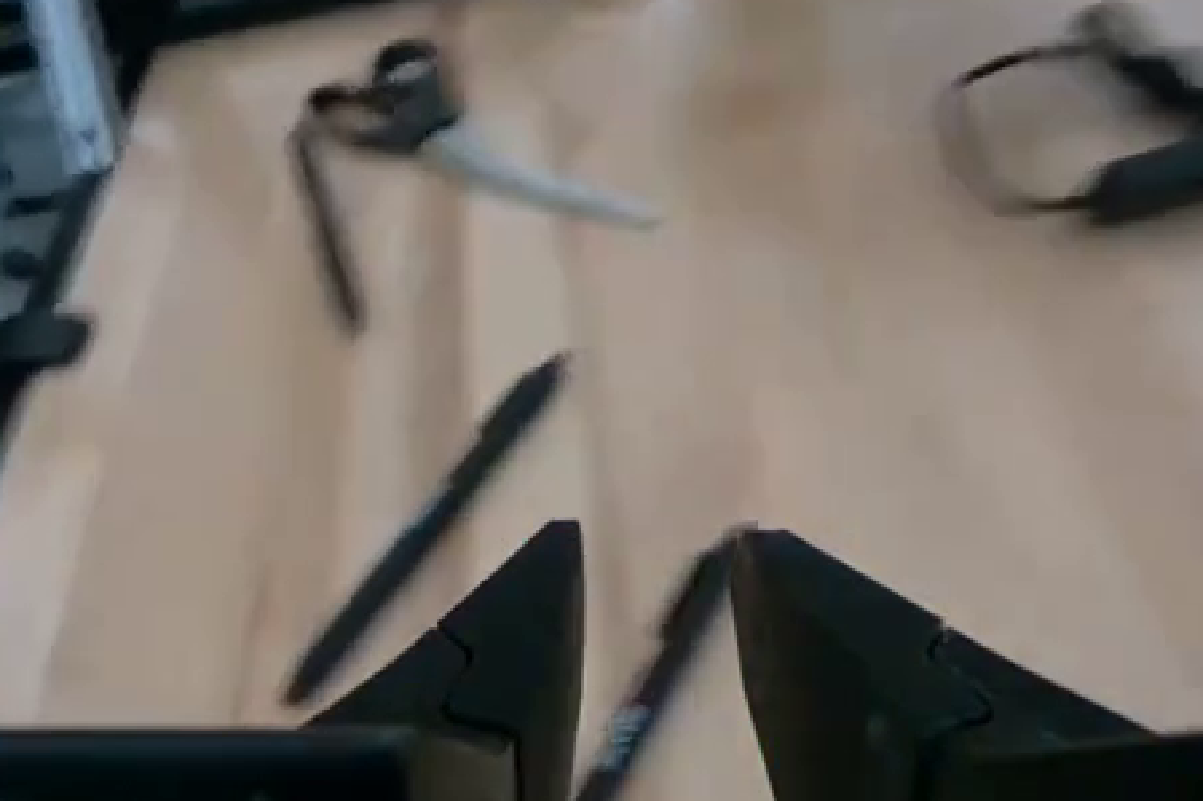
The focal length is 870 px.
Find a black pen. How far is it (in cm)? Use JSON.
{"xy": [521, 408], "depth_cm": 30.0}
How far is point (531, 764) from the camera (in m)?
0.064
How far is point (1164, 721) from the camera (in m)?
0.216
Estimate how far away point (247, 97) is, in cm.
45.0
